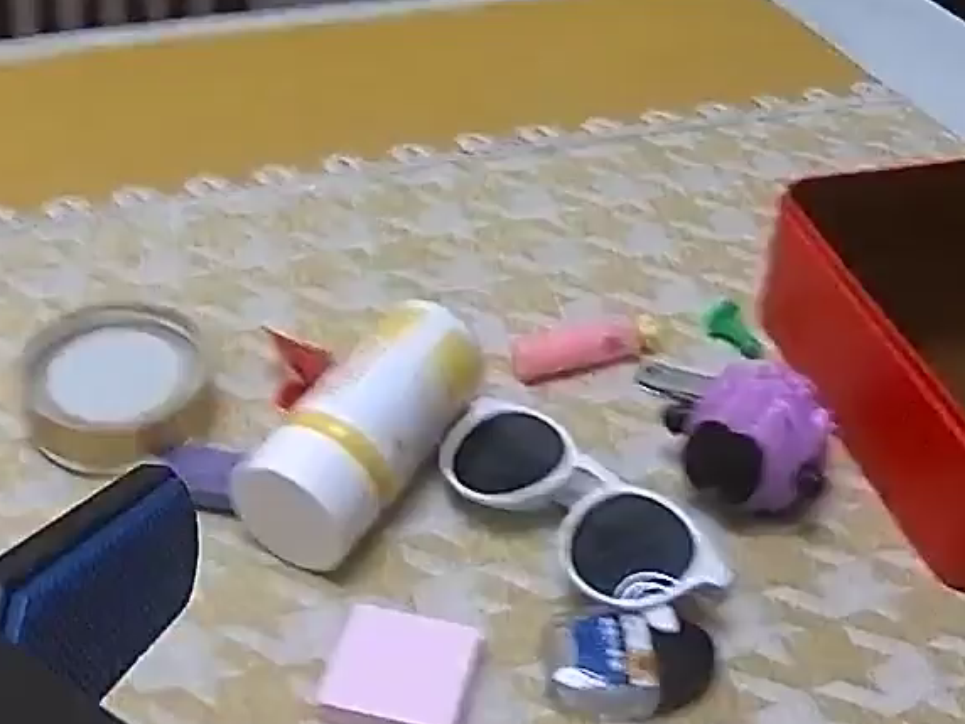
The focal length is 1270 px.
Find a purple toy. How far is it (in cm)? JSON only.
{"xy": [754, 432], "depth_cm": 42.7}
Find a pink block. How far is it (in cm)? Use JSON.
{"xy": [398, 675], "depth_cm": 35.7}
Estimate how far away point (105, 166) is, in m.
0.60
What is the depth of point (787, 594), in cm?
41.2
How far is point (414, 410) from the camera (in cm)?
42.6
